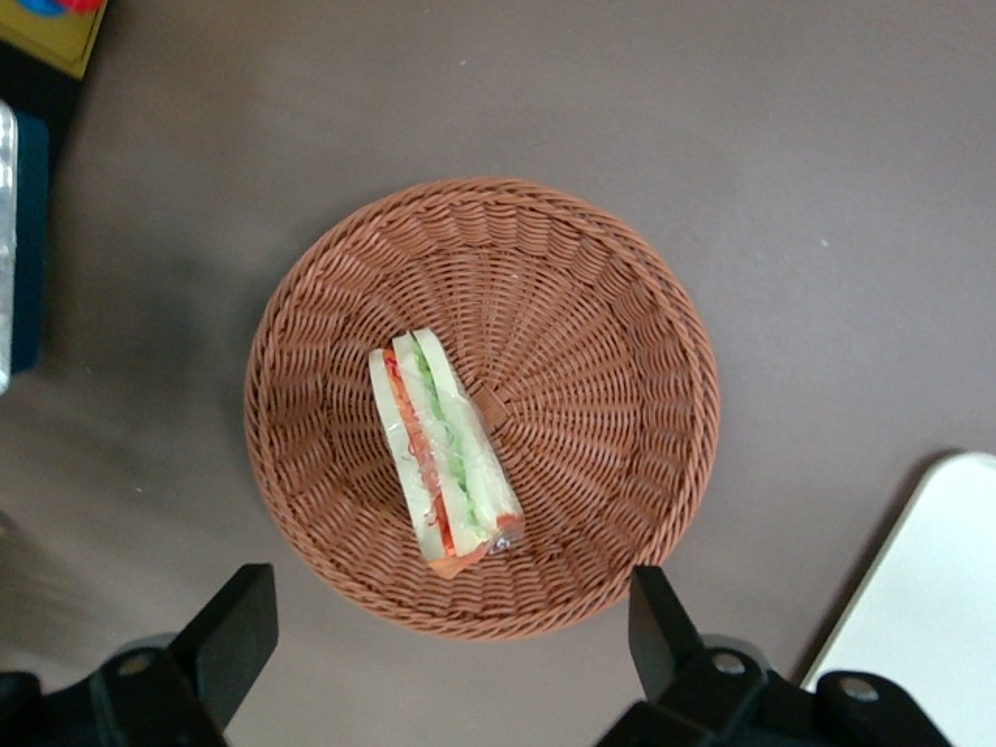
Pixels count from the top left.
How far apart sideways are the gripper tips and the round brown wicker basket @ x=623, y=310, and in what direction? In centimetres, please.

right: 9.2 centimetres

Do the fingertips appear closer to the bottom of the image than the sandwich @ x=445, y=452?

yes

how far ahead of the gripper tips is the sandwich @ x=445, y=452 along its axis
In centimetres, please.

17.2 centimetres

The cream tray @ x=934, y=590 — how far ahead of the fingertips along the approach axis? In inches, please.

9.9 inches

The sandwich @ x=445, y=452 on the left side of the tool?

yes

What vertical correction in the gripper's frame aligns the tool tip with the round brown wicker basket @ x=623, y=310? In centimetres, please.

up: 6.0 centimetres

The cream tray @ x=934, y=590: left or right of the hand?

right

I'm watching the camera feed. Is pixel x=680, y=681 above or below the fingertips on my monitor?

below

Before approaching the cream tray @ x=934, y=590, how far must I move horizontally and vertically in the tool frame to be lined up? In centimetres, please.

right: 32.8 centimetres, down: 14.3 centimetres

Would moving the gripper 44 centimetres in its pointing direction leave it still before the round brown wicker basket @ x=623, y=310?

no

